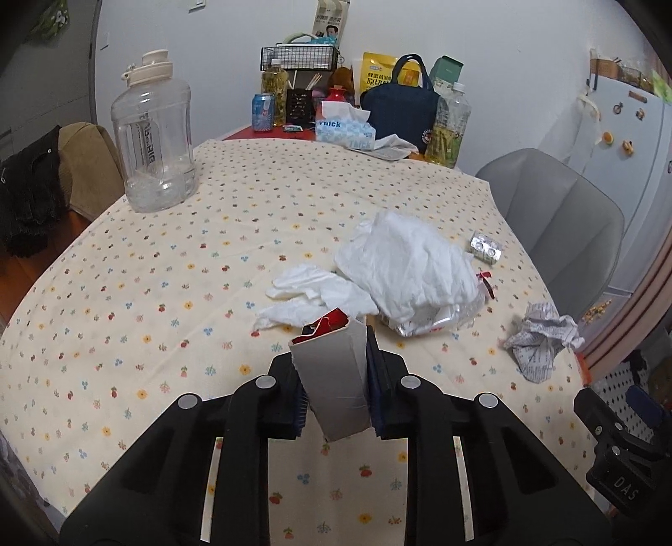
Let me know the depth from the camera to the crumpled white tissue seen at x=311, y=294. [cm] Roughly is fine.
Maybe 18 cm.
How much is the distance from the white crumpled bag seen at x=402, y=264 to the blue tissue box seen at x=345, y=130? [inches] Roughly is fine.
Close to 19 in.
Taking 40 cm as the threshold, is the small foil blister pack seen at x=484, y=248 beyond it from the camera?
Nope
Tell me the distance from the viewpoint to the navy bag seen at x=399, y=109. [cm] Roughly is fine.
Estimated at 58 cm.
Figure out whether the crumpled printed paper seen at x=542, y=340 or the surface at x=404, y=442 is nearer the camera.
The surface at x=404, y=442, by the look of it.
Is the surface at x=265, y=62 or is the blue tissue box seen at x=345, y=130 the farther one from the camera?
The farther one is the surface at x=265, y=62.
